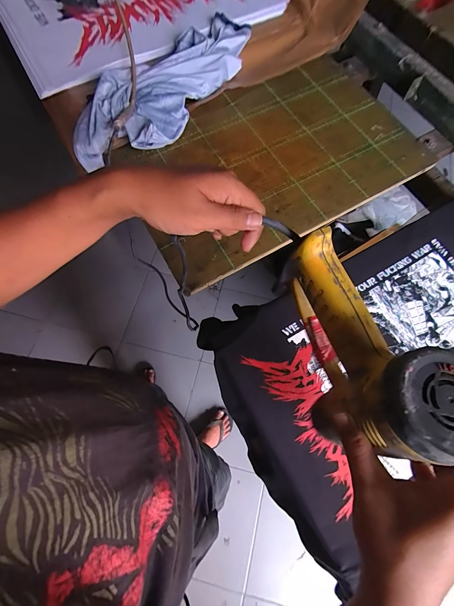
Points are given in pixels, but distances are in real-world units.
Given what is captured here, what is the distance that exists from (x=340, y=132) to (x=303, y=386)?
0.514 metres

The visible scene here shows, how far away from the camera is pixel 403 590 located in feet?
0.566

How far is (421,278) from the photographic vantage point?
0.479 meters

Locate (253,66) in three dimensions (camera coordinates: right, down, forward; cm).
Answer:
(5.8, -50.9, 60.2)

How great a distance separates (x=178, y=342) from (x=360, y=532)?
1.233 meters

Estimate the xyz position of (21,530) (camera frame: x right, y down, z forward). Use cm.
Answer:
(-12.3, 13.6, 16.7)

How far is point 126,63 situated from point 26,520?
2.605 feet

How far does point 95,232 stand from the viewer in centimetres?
25.7

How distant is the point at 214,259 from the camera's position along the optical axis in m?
0.499

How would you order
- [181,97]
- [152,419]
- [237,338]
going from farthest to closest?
[181,97]
[237,338]
[152,419]

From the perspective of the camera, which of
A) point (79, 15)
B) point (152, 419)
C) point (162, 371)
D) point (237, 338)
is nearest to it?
point (152, 419)

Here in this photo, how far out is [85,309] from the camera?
1.414 meters

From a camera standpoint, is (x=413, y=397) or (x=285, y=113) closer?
(x=413, y=397)

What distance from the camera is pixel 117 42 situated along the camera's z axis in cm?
62.4

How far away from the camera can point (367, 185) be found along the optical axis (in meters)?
0.541

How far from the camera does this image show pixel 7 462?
174 mm

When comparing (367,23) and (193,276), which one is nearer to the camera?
(193,276)

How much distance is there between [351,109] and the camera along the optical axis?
59.4 centimetres

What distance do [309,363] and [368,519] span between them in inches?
9.95

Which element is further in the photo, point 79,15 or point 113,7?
point 79,15

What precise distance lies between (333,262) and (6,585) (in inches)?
11.39

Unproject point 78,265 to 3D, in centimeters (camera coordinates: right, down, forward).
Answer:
(-73.4, -18.2, 138.0)

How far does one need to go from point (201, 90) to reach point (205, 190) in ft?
1.676
